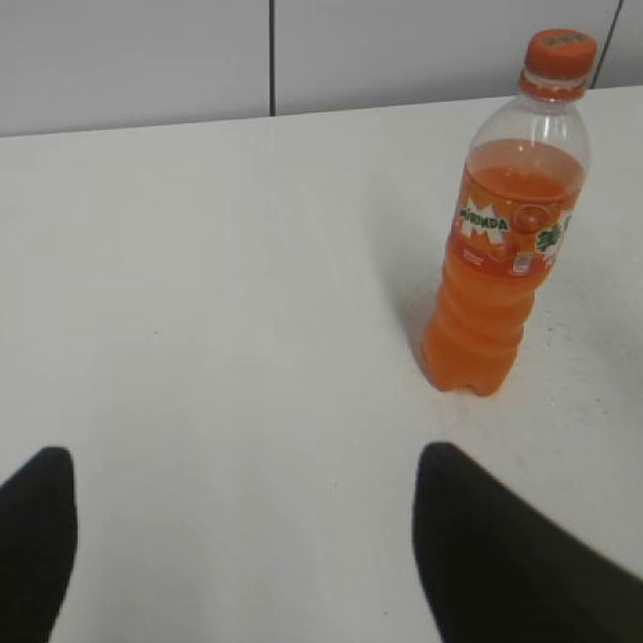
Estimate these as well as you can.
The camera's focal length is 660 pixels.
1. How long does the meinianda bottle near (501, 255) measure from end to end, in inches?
9.0 in
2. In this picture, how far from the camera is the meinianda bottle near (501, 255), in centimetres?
36.9 cm
